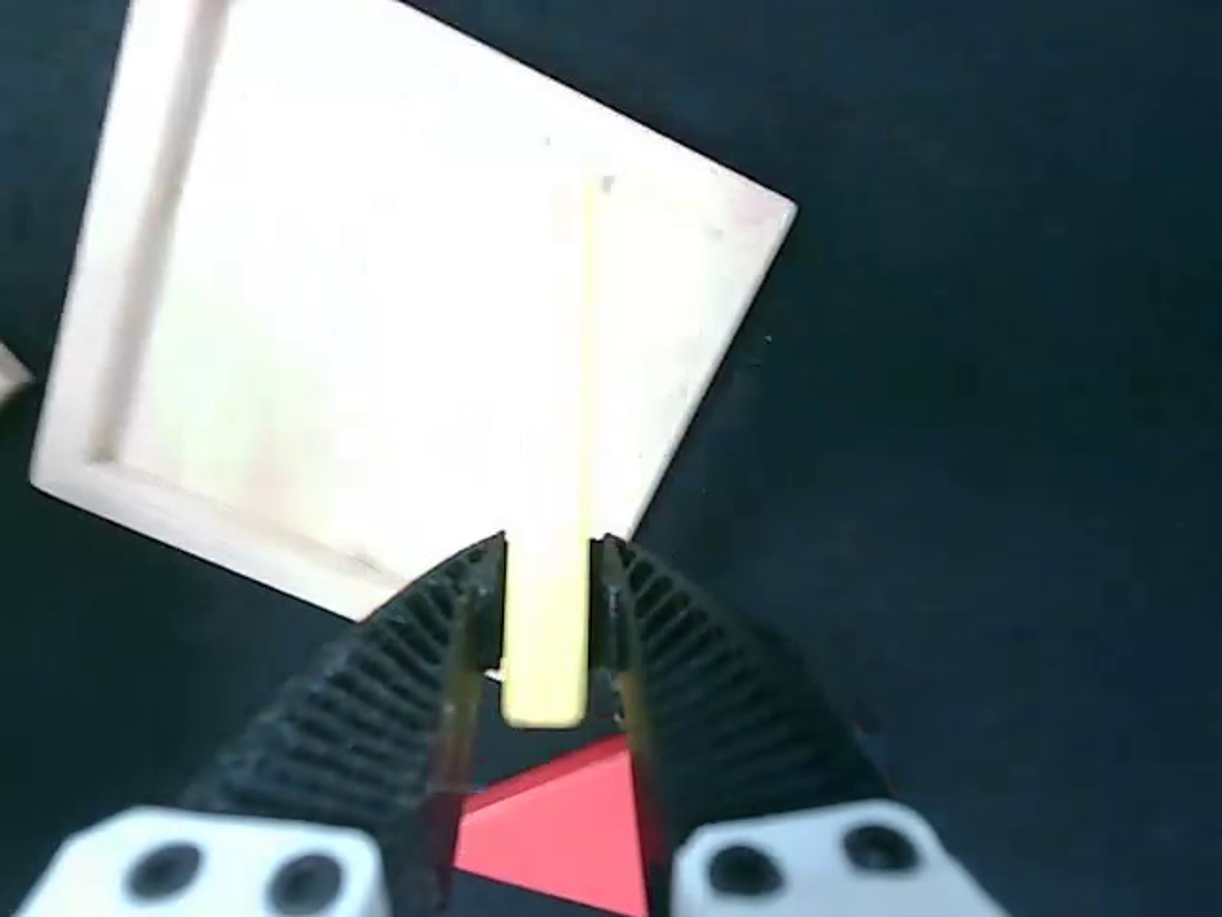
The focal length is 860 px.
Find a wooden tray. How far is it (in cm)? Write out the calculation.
Pixel: (333, 195)
Endpoints: (89, 193), (679, 437)
Size in the image = sqrt((679 - 89)^2 + (437 - 193)^2) = 638 px
Real size: about 12.5 cm
Depth = focal length * real size / size in the image = 860 * 12.5 / 638 = 16.8 cm
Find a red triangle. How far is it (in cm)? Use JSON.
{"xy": [554, 830], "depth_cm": 21.8}
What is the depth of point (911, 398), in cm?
18.1
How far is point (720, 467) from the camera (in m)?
0.19
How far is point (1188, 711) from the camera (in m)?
0.20
